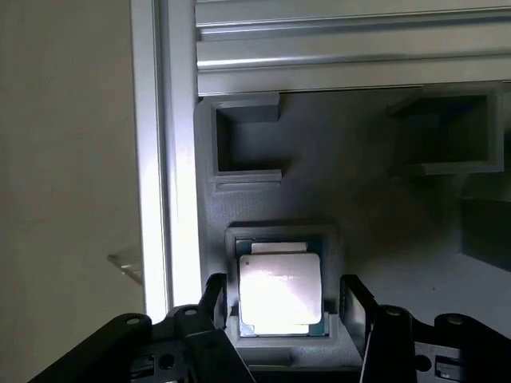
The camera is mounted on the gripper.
> Which one's further back, the point at (403, 164) or the point at (88, 163)?
The point at (88, 163)
> From where the camera is, is the point at (105, 204) the more distant one compared to the point at (272, 144)? Write 1 for yes and 0 for no.
1
> what's the gap in depth from the point at (146, 257) to the point at (108, 292)
Around 832mm
> Along the viewing direction, how far away is the grey holder at (331, 243)?
Around 163mm
> In this picture, how far from the camera is the cpu at (280, 296)?
Around 160mm
> I'm checking: the point at (284, 321) further than 300mm from the camera? Write 1 for yes and 0 for no.
0
